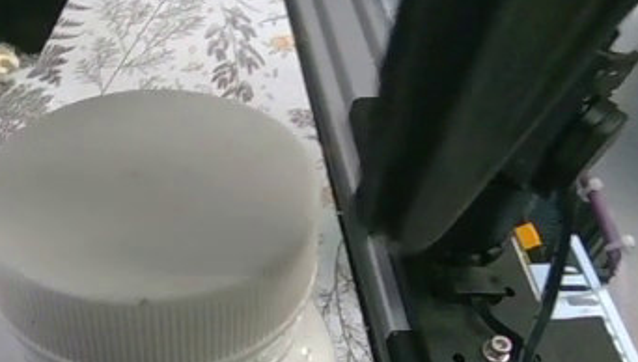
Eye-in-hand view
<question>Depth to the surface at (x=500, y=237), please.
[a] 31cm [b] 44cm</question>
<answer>[b] 44cm</answer>
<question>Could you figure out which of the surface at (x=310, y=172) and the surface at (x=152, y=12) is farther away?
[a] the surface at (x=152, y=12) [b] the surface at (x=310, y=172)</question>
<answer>[a] the surface at (x=152, y=12)</answer>
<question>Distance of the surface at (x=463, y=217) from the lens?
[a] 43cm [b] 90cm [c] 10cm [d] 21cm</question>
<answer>[a] 43cm</answer>
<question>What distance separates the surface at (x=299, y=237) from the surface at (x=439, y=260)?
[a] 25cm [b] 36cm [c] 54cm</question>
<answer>[b] 36cm</answer>
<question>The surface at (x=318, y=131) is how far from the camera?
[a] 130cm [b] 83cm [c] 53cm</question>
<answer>[c] 53cm</answer>
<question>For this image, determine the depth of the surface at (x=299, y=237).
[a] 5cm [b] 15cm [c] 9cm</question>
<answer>[c] 9cm</answer>
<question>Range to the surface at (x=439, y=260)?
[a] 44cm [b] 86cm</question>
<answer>[a] 44cm</answer>
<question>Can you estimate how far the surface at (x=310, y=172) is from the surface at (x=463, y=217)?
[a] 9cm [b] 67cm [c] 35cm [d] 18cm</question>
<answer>[c] 35cm</answer>
